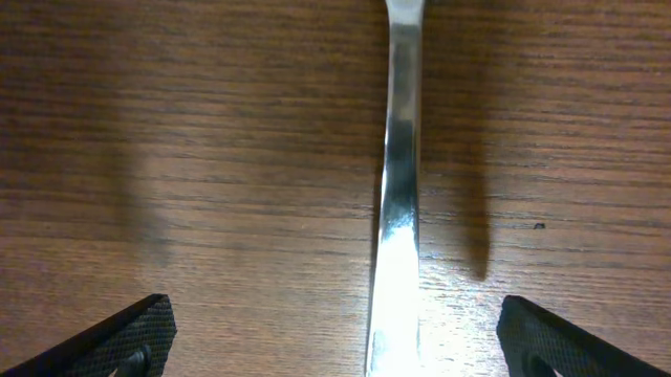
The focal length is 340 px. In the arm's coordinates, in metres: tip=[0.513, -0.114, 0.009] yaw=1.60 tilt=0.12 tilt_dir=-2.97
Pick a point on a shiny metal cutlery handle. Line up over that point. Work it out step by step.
Shiny metal cutlery handle: pixel (392, 355)
Spot straight below the gripper: (333, 279)
Error right in the image ≈ 0.020 m
Error up in the image ≈ -0.025 m
Image right, in the arm's axes = (cos(yaw), sin(yaw)) = (cos(1.60), sin(1.60)) = (-0.029, 1.000)
Image up, in the arm's axes = (-sin(yaw), cos(yaw)) = (-1.000, -0.029)
Move = error right × image right + error up × image up = 0.020 × (-0.029, 1.000) + (-0.025) × (-1.000, -0.029) = (0.024, 0.021) m
New position = tip + move = (0.513, -0.114) + (0.024, 0.021) = (0.537, -0.093) m
Distance to move = √(0.024² + 0.021²) = 0.032 m
Lined up before moving (within 0.02 m)? 0.032 ≥ 0.02, so no
